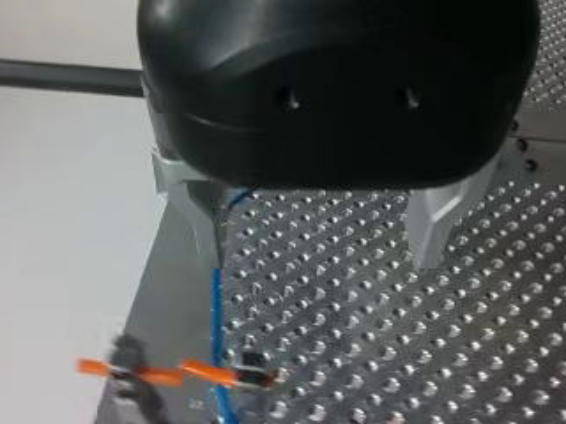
Operator: I'd like the distance from the camera to pixel <388, 325>. Roughly is fine. Tell me briefly.
Robot: Pixel <388, 325> sits about 13 inches away.
Operator: How far is the orange clip located at <209, 371> from where the picture was taken? Roughly is fine. Tell me briefly.
Robot: The camera is 4 inches from the orange clip located at <209, 371>.
Operator: In three-dimensional space, how far apart are pixel <117, 195> and the orange clip located at <209, 371>? Roughly is fine. Tell me briefly.
Robot: 16 inches
Operator: Along the viewing direction, how far away is pixel <181, 350>? Roughly is fine. Tell me briefly.
Robot: Somewhere near 12 inches.
Operator: Estimate the true distance between pixel <388, 325> and pixel <455, 230>. Roughly is fine. Tell me briefly.
Robot: 4 inches
